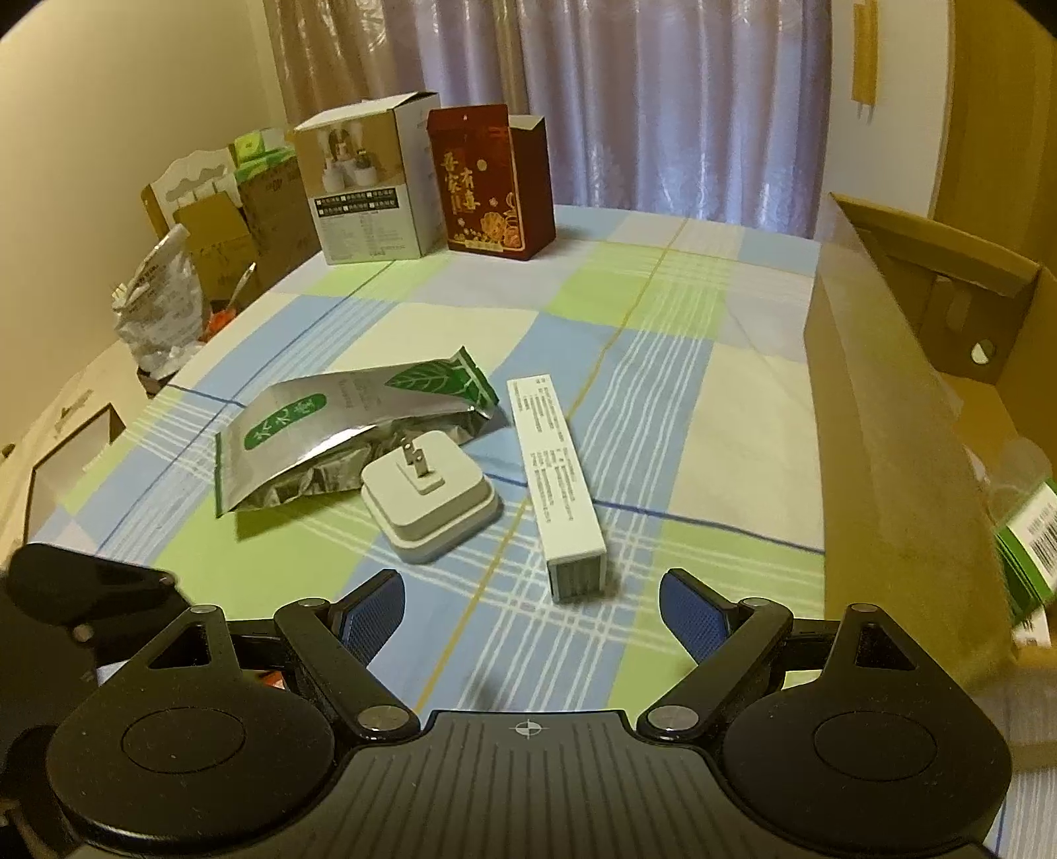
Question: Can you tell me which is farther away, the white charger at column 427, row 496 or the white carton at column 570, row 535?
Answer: The white charger

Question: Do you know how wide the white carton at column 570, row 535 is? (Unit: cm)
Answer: 2.6 cm

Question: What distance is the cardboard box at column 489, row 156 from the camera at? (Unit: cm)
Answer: 40.8 cm

